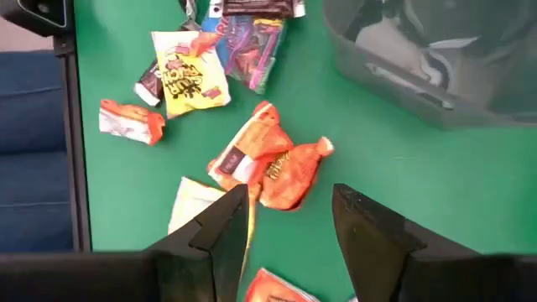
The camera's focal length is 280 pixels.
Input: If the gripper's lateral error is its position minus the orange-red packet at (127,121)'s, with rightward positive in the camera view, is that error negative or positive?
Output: Positive.
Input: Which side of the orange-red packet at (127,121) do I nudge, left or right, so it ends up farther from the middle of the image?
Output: Right.
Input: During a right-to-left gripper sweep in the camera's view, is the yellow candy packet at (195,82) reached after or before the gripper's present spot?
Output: After.
